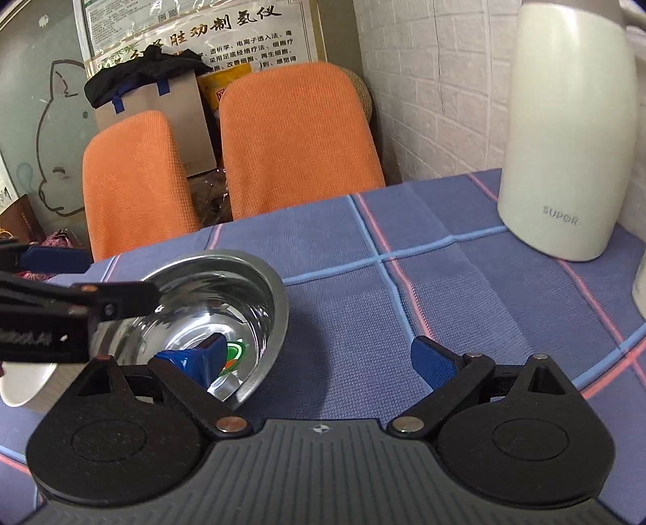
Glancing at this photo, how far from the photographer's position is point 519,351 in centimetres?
15.4

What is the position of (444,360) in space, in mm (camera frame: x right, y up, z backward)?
(44, -35, -99)

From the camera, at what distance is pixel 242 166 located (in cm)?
69.1

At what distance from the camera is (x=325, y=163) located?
0.72 metres

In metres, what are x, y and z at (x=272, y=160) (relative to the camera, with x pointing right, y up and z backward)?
(-0.122, 0.251, -0.700)

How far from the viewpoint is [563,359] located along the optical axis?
5.50 inches

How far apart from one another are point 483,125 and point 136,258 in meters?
0.57

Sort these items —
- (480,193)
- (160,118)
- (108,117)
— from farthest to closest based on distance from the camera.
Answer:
(108,117), (160,118), (480,193)

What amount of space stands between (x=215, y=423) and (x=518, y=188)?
271mm

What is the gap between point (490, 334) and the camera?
0.17m

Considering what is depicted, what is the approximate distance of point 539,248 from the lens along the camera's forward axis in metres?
0.21

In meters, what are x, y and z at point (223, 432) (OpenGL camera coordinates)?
(-0.020, -0.035, -0.053)

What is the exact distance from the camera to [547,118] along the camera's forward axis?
6.40 inches

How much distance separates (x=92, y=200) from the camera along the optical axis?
65.8 cm

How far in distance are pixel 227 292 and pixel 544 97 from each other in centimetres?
27.4

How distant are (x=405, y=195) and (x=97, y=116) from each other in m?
1.10

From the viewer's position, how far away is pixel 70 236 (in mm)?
1143

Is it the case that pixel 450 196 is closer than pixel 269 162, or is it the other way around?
pixel 450 196

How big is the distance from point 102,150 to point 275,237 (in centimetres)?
70.1

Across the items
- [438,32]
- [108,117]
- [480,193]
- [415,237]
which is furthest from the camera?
[108,117]

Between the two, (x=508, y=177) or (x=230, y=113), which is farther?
(x=230, y=113)

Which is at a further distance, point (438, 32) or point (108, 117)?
point (108, 117)

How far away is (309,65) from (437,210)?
0.59 m
